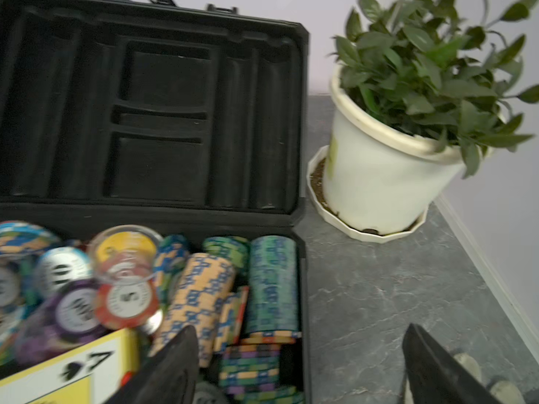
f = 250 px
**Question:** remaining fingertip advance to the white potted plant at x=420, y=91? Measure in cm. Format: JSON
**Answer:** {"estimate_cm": 13}

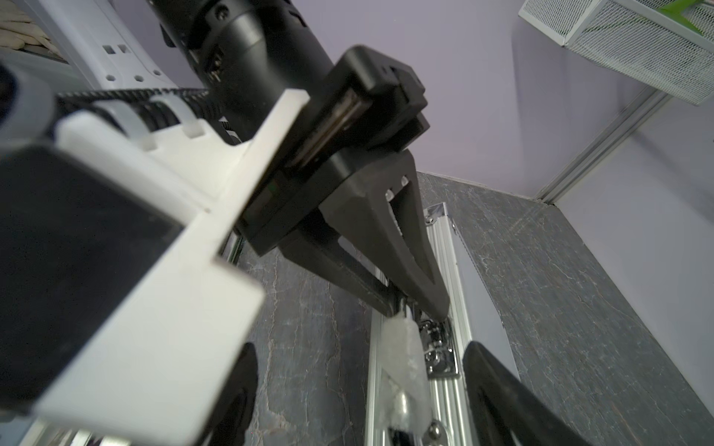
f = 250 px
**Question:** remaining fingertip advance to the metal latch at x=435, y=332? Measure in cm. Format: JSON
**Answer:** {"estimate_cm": 2}

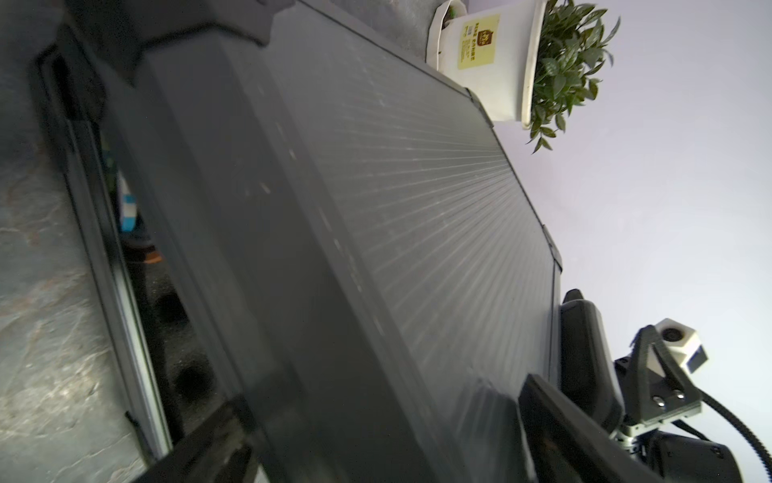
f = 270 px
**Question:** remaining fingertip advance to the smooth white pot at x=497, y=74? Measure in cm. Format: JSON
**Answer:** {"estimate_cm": 35}

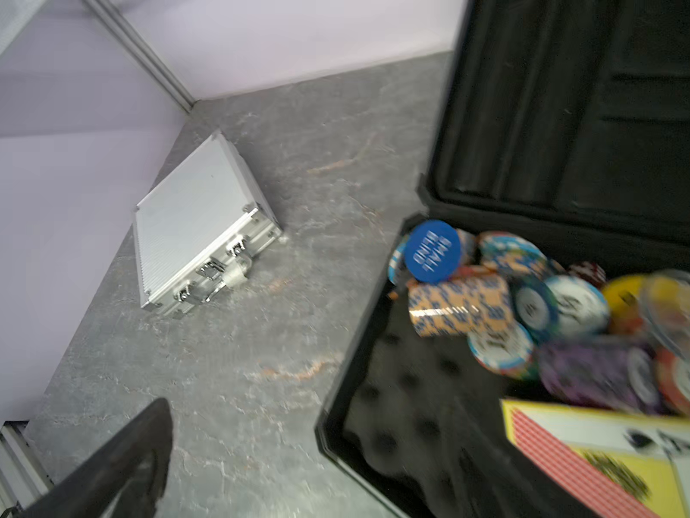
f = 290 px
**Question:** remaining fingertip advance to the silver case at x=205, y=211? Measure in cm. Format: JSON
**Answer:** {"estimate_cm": 33}

